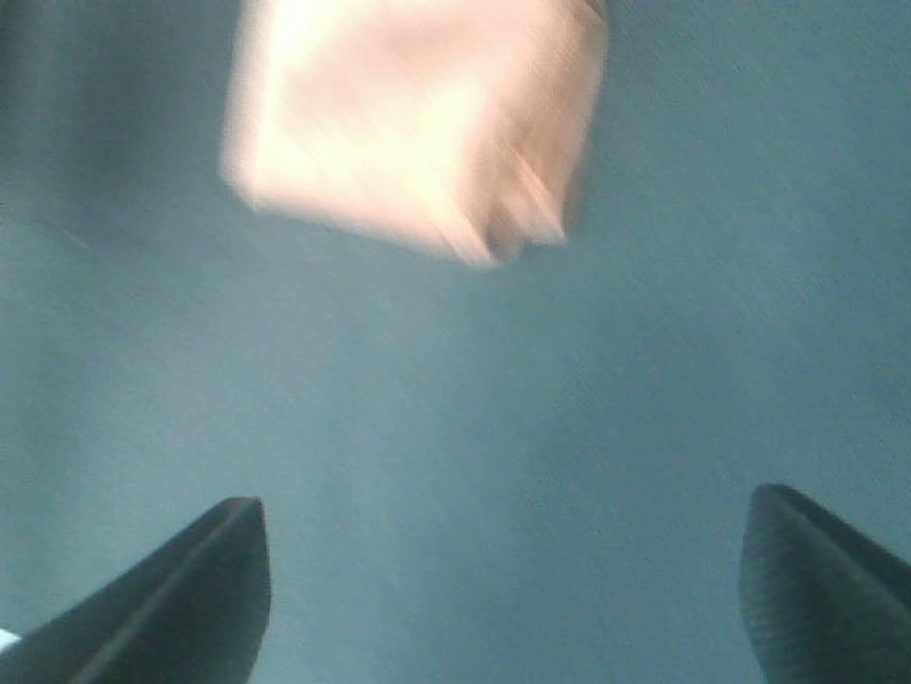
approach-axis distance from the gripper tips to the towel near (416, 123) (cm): 30.7
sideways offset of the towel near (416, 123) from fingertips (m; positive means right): -0.035
